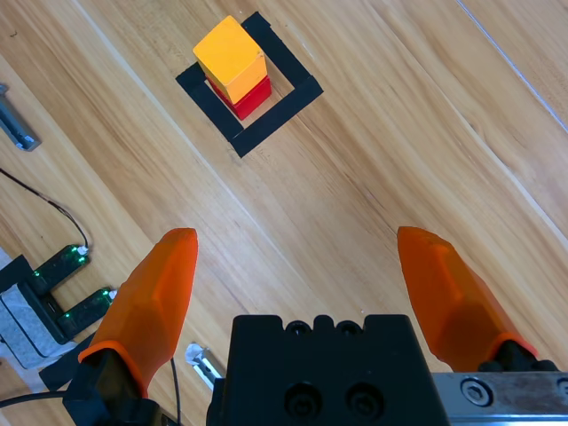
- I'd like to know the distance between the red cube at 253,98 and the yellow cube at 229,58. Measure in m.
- approx. 0.064 meters
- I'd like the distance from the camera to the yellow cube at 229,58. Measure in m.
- approx. 0.247 meters
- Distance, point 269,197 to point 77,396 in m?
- approx. 0.271 meters
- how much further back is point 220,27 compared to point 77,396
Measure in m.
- approx. 0.174 meters
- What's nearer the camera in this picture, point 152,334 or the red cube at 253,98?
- point 152,334
